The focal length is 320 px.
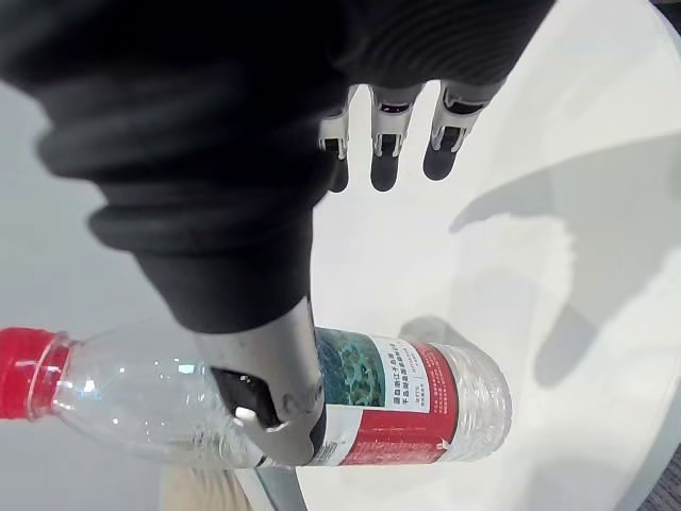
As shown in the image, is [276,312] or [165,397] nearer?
[276,312]

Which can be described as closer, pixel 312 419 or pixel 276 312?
pixel 276 312

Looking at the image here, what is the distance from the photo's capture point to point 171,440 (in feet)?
0.33

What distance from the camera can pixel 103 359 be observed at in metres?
0.10

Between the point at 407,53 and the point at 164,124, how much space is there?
0.04 m

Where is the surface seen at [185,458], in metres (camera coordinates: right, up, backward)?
(-0.047, -0.062, -0.104)

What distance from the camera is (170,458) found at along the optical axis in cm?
10.3

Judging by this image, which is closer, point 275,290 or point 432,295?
point 275,290

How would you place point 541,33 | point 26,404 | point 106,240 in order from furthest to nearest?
1. point 541,33
2. point 26,404
3. point 106,240

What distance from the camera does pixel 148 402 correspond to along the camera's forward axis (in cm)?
10.1

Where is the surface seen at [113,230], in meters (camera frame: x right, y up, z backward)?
(-0.036, 0.006, -0.053)

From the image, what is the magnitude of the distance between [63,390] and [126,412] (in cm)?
2.0

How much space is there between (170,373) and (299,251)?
0.07 m

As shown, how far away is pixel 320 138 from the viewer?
13.3cm

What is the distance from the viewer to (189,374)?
0.333ft

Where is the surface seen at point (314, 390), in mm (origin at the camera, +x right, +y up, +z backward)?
(-5, -34, -90)

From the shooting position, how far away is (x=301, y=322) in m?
0.07

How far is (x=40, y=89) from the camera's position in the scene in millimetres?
40

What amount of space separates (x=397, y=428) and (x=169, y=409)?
0.08 metres

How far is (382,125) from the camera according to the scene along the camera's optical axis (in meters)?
0.15

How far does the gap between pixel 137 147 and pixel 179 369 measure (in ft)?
0.26

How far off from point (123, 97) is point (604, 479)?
0.556ft

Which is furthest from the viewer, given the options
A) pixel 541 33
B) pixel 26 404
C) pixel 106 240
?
pixel 541 33
